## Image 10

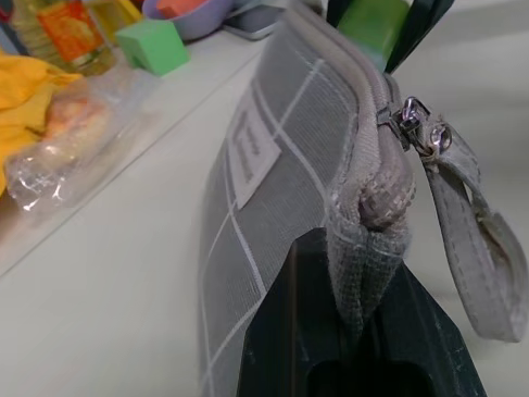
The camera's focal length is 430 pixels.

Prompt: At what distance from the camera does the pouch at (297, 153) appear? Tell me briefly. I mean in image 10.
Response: Estimated at 13.2 cm.

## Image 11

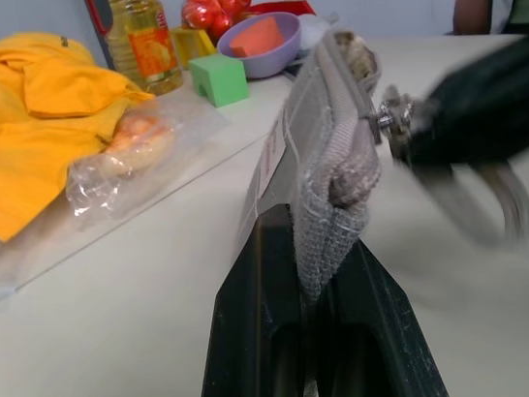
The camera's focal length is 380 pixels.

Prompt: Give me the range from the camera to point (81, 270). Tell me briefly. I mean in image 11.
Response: Roughly 24.8 cm.

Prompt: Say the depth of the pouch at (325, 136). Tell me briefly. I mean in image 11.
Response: The depth is 7.2 cm.

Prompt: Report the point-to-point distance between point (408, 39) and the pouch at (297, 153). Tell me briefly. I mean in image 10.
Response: Best guess: 8.8 cm.

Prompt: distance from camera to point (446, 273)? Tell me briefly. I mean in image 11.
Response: Somewhere near 18.4 cm.

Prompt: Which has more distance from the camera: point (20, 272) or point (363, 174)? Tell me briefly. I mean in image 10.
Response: I'd go with point (20, 272).

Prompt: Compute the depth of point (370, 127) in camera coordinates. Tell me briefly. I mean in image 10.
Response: About 8.6 cm.

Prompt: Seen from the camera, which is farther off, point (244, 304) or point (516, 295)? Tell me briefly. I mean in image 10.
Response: Point (244, 304) is more distant.

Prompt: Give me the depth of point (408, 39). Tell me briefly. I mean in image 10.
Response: Estimated at 17.9 cm.

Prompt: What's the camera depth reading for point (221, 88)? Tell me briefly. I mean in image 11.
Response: Around 48.5 cm.

